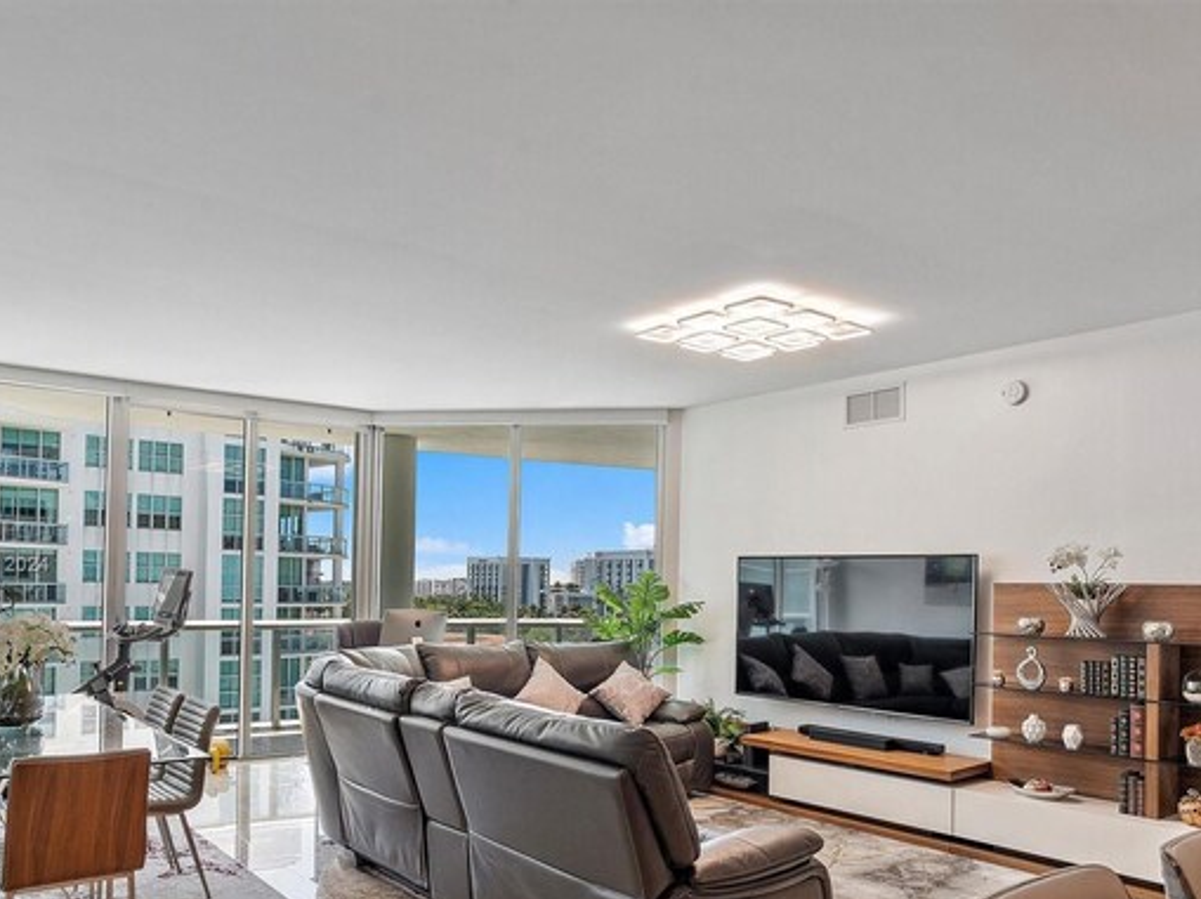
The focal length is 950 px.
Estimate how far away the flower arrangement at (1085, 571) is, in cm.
484.8
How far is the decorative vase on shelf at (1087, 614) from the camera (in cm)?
477.3
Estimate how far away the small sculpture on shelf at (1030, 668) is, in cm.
508.6
